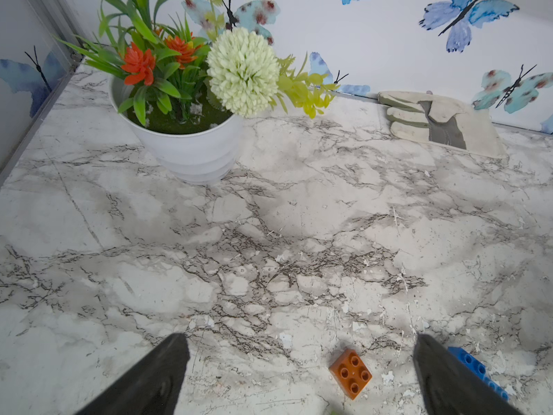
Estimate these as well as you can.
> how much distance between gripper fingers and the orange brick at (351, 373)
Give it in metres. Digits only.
0.194
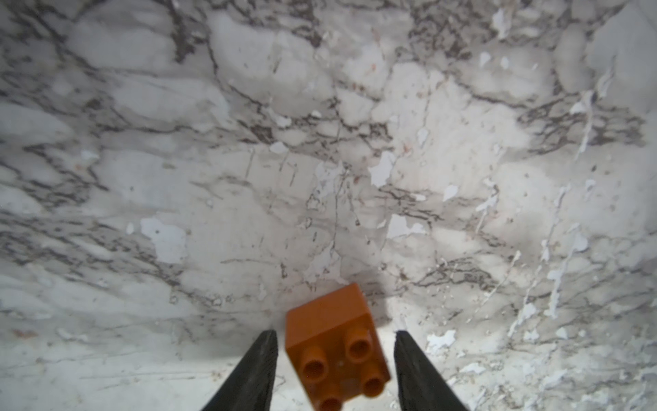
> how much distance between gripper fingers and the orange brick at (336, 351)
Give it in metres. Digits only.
0.016
